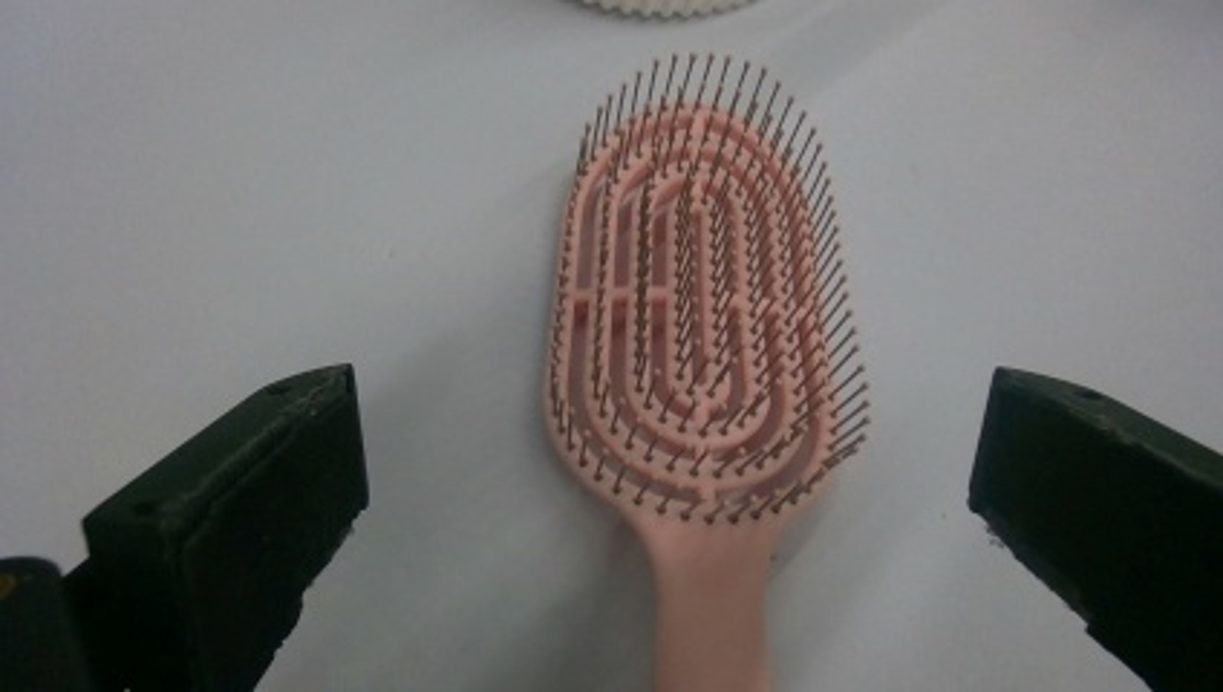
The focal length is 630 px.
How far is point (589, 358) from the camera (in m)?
0.153
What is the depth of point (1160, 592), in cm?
6.6
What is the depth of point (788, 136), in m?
0.205
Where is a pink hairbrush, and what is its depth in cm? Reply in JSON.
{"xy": [708, 382], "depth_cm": 14.8}
